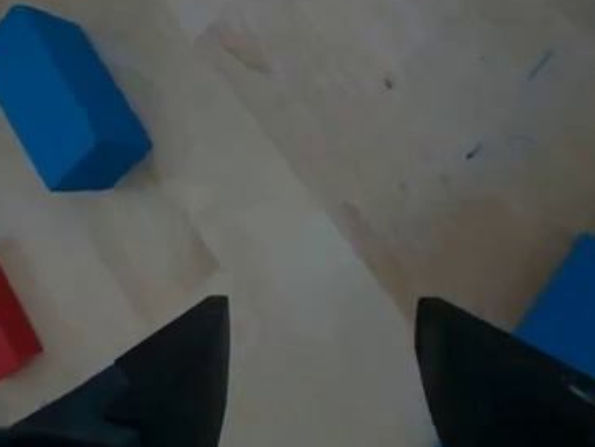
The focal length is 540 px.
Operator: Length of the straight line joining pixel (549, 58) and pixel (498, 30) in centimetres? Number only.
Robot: 1.6
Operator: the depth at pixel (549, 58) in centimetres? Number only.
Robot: 14.4
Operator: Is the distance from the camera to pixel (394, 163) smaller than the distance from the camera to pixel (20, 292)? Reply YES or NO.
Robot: YES.
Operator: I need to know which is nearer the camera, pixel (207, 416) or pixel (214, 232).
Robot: pixel (207, 416)
